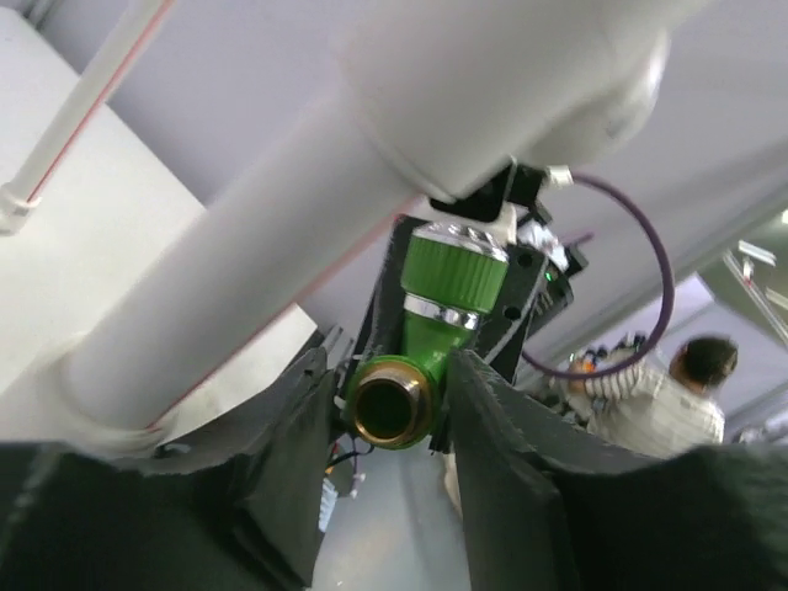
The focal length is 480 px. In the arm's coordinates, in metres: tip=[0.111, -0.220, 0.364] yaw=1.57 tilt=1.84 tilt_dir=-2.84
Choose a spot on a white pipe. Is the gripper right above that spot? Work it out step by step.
White pipe: pixel (138, 25)
Going straight down, the gripper lands: below the picture
Gap right in the picture ≈ -0.228 m
Gap up in the picture ≈ 0.348 m
Picture right, in the arm's axes = (cos(yaw), sin(yaw)) = (cos(1.57), sin(1.57)) = (0.001, 1.000)
Picture up, in the arm's axes = (-sin(yaw), cos(yaw)) = (-1.000, 0.001)
Move = gap right * picture right + gap up * picture up = -0.228 * (0.001, 1.000) + 0.348 * (-1.000, 0.001) = (-0.348, -0.228) m
Goal = tip + move = (0.111, -0.220) + (-0.348, -0.228) = (-0.237, -0.448) m
Distance to move = sqrt((-0.348)^2 + (-0.228)^2) = 0.416 m
Lined up (within 0.02 m)? 0.416 >= 0.02, so no
